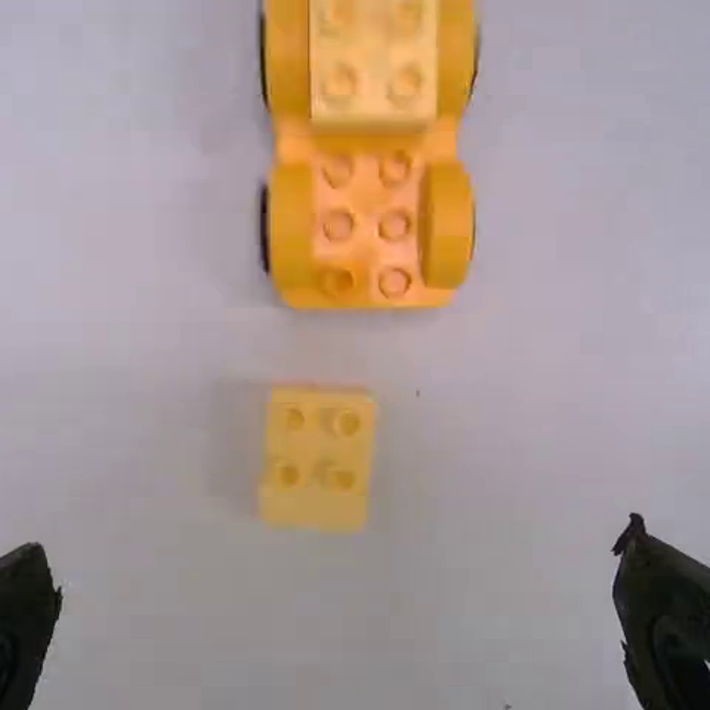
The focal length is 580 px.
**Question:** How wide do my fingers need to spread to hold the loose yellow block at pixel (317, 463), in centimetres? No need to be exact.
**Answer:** My estimate is 3 cm.

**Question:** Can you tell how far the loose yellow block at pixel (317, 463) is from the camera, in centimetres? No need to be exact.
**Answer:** The loose yellow block at pixel (317, 463) sits about 18 cm away.

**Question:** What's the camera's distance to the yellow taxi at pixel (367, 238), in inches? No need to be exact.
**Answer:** It's about 7 in away.

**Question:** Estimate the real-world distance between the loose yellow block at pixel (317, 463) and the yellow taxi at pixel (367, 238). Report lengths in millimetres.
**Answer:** About 70 mm, straight-line.

